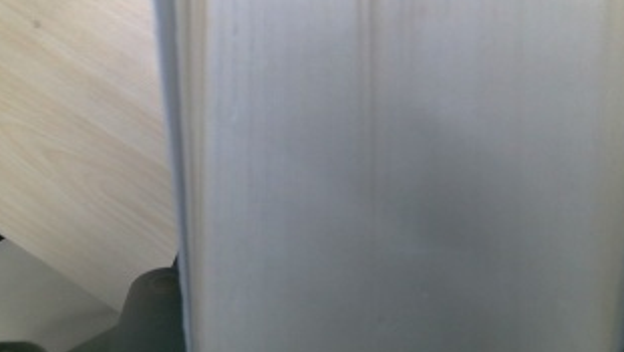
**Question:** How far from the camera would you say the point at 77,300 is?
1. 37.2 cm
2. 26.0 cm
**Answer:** 1.

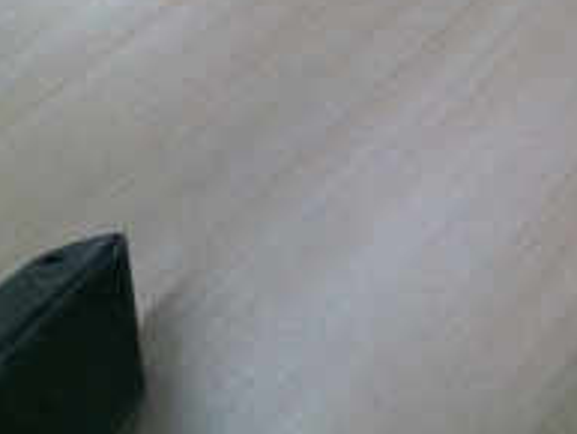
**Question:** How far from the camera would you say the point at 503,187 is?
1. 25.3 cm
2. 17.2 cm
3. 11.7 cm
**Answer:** 3.

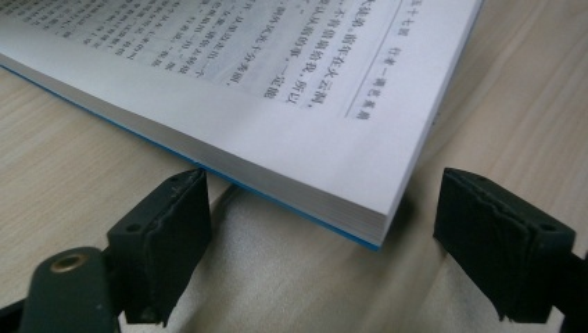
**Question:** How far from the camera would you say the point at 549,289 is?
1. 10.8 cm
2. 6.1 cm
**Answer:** 2.

